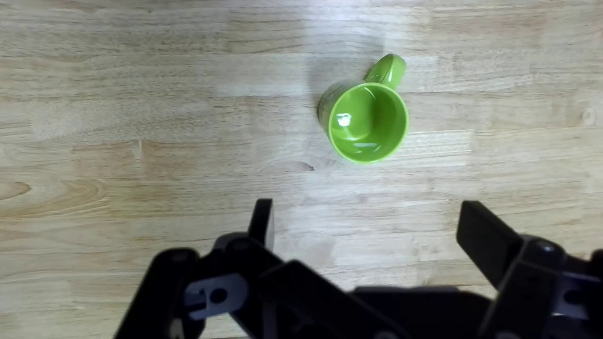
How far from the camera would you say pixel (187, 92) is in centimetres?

about 43.0 cm

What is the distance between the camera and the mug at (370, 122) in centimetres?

about 44.8 cm

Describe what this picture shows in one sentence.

A green mug sits on a light wooden surface, seen from above, with a dark robotic gripper along the bottom of the view.

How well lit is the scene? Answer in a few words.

Brightly and fairly evenly lit

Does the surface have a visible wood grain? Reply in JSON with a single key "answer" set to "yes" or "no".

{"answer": "yes"}

